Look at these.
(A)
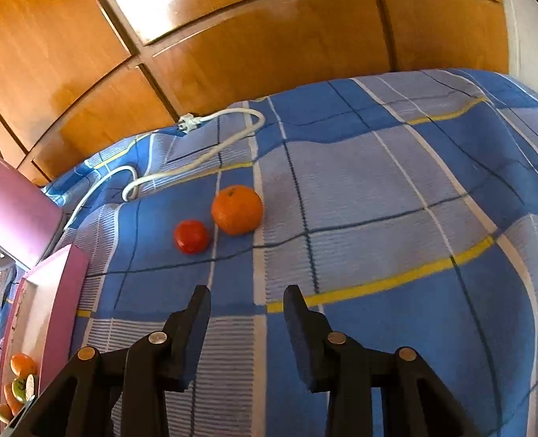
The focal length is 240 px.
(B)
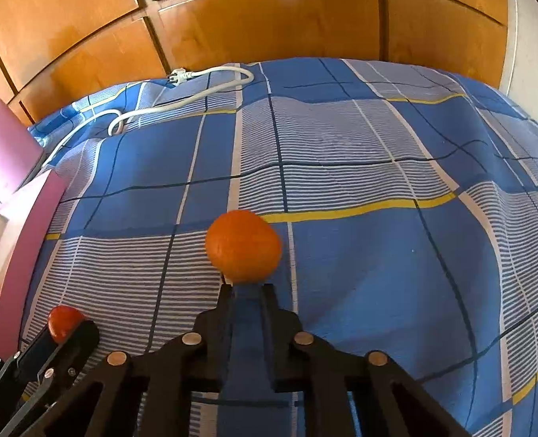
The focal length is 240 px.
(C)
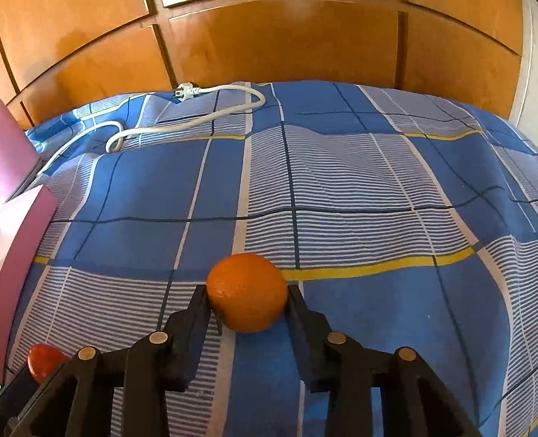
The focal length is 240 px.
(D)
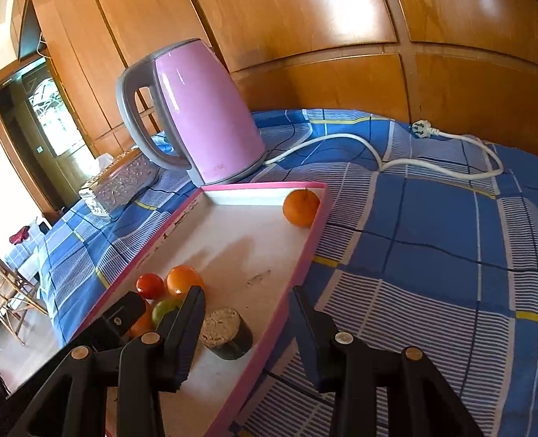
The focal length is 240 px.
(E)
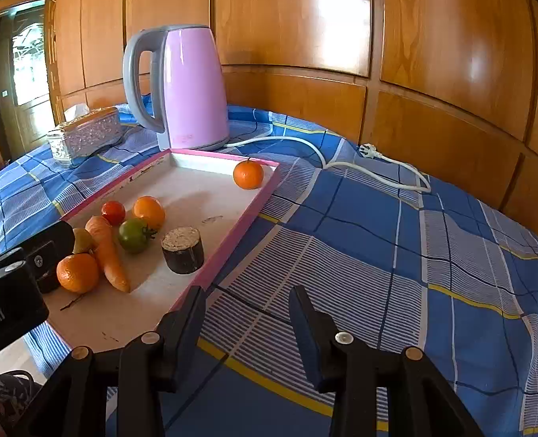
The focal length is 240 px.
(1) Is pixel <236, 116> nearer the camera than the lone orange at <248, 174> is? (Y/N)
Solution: N
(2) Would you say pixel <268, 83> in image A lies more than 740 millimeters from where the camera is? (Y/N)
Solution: N
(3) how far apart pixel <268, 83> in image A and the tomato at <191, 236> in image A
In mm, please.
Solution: 286 millimeters
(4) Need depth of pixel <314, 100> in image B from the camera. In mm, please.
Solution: Maybe 246 millimeters.
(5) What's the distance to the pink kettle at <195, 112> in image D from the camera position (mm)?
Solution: The pink kettle at <195, 112> in image D sits about 317 millimeters away.
